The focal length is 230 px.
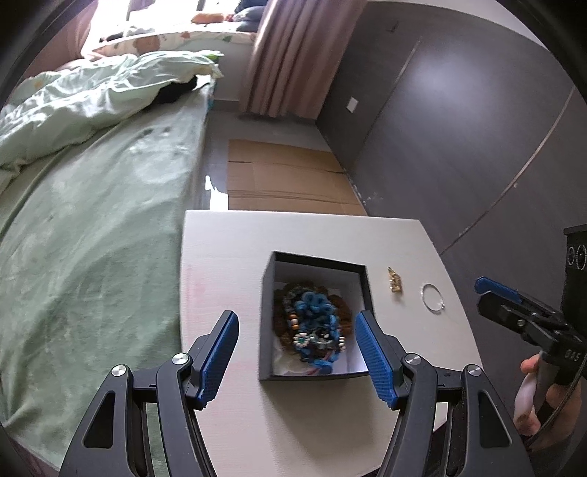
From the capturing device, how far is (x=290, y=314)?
0.692 ft

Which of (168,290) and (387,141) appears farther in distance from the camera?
(387,141)

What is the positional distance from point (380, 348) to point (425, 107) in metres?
1.007

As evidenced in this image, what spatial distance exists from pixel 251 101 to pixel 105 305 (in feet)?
5.150

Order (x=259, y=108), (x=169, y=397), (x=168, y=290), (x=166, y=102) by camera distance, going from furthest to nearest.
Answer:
(x=259, y=108) → (x=166, y=102) → (x=168, y=290) → (x=169, y=397)

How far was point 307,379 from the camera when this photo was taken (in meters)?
0.173

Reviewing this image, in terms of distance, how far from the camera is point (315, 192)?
1.093 meters

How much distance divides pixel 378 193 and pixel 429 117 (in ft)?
1.508

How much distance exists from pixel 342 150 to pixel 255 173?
595 millimetres

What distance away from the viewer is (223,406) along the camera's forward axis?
16.8cm

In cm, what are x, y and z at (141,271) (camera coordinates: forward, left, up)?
(21.5, 17.6, -1.9)

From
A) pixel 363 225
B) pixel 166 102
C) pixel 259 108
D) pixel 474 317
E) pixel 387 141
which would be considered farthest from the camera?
pixel 259 108

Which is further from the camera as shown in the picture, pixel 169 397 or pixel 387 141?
pixel 387 141

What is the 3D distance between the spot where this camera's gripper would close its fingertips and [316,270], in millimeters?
110

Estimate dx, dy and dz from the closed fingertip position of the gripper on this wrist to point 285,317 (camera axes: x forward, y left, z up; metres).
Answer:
(0.083, 0.009, -0.025)

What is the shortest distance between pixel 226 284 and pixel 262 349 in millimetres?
86

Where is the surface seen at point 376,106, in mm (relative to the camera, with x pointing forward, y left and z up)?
(941, -425, 778)

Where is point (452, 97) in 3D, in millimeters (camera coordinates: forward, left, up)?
(533, -590, 592)

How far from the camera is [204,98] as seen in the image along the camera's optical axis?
0.570 meters

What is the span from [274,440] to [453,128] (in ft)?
3.171

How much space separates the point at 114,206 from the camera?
24.2cm

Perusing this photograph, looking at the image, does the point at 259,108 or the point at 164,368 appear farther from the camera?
the point at 259,108

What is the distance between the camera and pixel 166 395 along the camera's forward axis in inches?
2.06

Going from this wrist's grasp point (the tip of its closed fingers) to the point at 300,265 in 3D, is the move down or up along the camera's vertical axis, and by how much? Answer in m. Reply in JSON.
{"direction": "up", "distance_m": 0.024}

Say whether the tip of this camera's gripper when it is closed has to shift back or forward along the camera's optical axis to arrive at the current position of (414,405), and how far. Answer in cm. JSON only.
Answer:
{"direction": "back", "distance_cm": 8.0}

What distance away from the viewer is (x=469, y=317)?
1.897ft

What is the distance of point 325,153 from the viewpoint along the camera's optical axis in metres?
1.360
